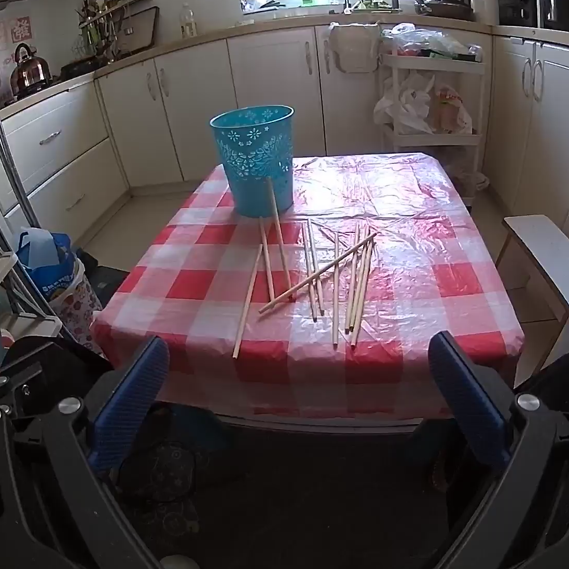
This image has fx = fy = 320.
Query: At what distance from the camera does the red-and-white checked plastic tablecloth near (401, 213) appear?
Result: Around 47.9 cm
Query: What does the perforated turquoise plastic bin measure across?
Result: Around 10.9 cm
Query: What's the range from the camera to the loose pale wooden chopsticks?
Result: Around 37.9 cm
